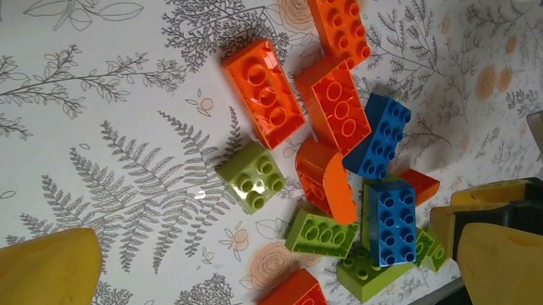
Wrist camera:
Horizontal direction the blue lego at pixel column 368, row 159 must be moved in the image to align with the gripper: left.
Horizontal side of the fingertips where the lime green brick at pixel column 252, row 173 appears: left
